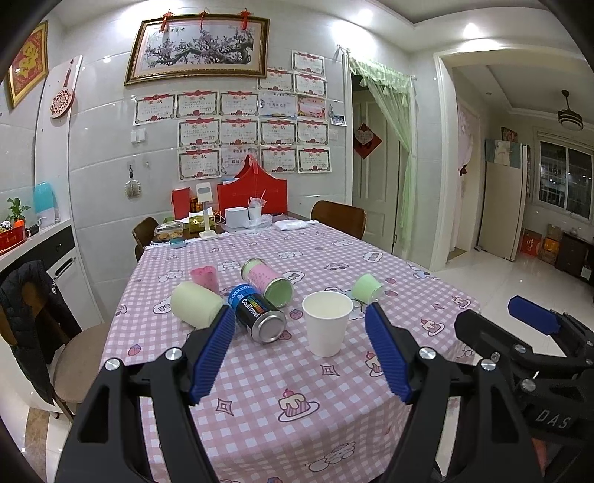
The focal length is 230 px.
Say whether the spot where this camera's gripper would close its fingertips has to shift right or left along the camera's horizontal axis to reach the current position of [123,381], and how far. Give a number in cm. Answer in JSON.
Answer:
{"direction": "left", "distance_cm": 6.5}

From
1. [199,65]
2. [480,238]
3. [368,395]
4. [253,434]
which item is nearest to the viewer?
[253,434]

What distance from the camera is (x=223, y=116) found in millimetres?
1241

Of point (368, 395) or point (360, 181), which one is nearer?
point (368, 395)

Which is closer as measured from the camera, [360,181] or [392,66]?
[392,66]

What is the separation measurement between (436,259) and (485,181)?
1.849m

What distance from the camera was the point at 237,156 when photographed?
4.500 feet

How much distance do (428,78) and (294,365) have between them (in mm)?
2774

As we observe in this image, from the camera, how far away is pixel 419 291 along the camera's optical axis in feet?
1.650

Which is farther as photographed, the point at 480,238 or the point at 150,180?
the point at 480,238

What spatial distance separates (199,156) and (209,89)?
1.540 ft

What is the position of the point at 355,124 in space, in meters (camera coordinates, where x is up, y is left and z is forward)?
(1.471, -0.676, 2.376)

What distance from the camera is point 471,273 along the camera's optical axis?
6.860 ft

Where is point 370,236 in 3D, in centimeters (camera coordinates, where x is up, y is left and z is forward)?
(15.2, -87.0, 268.2)

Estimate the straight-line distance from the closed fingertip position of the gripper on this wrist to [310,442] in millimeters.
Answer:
209

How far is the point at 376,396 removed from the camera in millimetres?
249

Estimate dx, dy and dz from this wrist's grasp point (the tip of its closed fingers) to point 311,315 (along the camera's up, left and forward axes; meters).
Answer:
(-0.055, -0.017, 0.170)

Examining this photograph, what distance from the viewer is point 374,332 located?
0.102 metres

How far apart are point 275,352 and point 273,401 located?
97 millimetres

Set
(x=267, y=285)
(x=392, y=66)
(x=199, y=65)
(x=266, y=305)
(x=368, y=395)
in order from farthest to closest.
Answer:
(x=392, y=66) → (x=199, y=65) → (x=267, y=285) → (x=266, y=305) → (x=368, y=395)

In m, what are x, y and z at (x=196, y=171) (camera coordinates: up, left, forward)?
(0.485, 0.646, 1.278)

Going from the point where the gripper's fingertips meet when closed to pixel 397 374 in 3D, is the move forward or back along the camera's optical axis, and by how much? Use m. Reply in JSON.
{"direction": "back", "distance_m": 0.059}

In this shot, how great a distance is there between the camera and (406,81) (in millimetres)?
1749

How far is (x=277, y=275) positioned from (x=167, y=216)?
1.162 m

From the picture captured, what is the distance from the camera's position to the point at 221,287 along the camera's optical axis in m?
0.543

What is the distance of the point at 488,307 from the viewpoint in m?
1.457

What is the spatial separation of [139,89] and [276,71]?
0.961 meters
